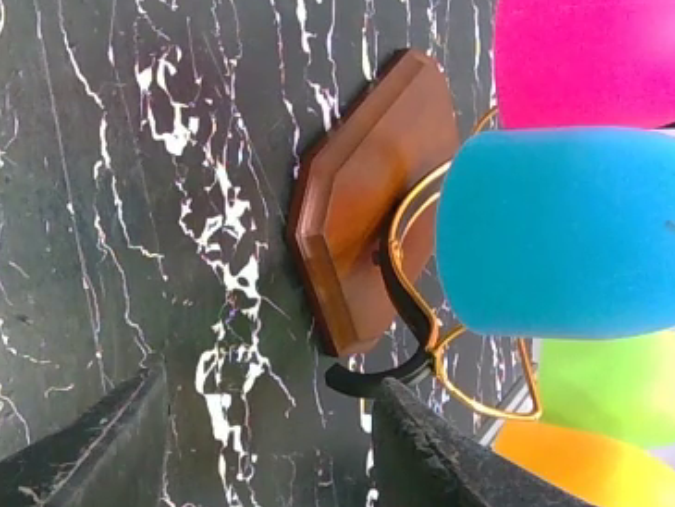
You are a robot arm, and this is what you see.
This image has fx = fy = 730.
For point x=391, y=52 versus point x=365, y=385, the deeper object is point x=391, y=52.
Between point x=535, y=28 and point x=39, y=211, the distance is 22.4 centimeters.
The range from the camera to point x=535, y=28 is 33.1 centimeters.
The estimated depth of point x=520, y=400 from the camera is 80.5 centimeters.
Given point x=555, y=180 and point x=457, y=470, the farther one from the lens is point x=555, y=180.
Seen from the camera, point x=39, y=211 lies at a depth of 25.4 centimeters.
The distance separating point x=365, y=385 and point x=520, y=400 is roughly 50.0 centimeters.
